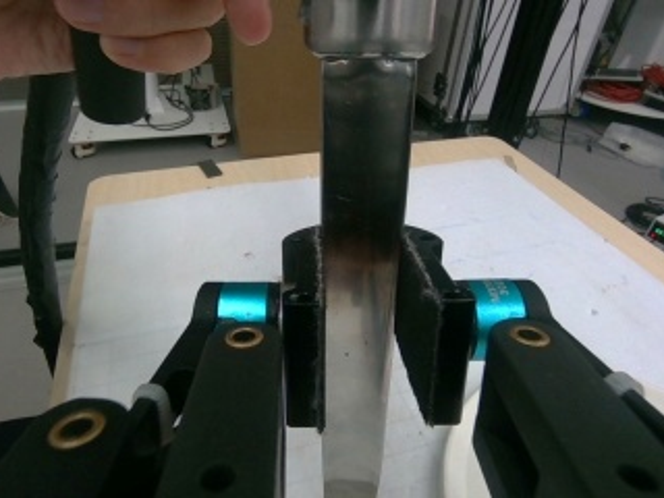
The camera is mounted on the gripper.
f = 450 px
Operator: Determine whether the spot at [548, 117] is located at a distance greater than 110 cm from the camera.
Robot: Yes
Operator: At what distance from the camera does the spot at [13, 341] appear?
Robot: ~110.2 cm
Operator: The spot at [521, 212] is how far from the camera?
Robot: ~51.0 cm
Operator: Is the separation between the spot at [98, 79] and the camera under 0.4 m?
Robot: Yes
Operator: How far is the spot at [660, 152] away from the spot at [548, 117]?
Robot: ~53.5 cm
